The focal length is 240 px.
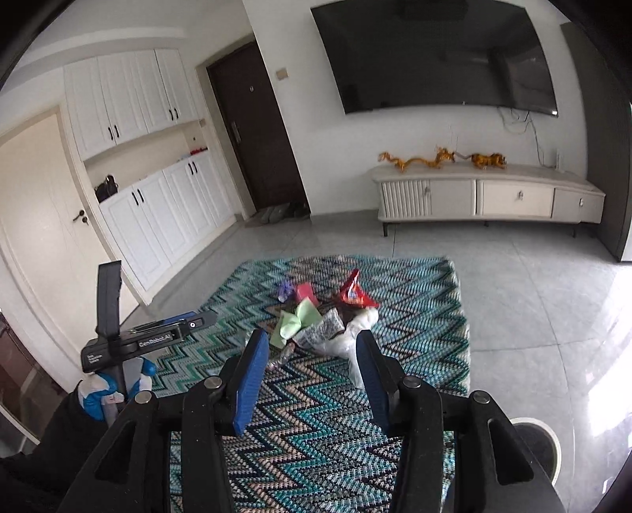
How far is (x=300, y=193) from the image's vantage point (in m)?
2.470

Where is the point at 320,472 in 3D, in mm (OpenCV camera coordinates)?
(10, 233, 216)

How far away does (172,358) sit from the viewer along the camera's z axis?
0.447 meters

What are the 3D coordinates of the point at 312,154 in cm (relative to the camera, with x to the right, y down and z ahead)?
(0.6, -88.6, 163.3)

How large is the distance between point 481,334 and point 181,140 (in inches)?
119.00

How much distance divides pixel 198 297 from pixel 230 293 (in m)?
1.187

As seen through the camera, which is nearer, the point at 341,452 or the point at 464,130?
the point at 341,452

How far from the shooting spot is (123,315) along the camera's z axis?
5.168ft

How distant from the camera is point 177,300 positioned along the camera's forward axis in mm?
1667

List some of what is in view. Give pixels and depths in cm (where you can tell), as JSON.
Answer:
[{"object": "bin", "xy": [541, 446]}, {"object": "wall TV", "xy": [435, 55]}, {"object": "dark door", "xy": [253, 134], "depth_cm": 224.5}]

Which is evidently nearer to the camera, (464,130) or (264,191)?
(464,130)

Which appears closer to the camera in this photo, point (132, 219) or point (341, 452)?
point (341, 452)

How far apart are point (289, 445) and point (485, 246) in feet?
4.743

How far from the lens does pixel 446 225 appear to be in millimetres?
1446

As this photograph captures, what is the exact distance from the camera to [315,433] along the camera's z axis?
26.4cm

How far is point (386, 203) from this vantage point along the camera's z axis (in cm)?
138.8

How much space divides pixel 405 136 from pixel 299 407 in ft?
5.267

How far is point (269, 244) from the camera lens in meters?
1.940
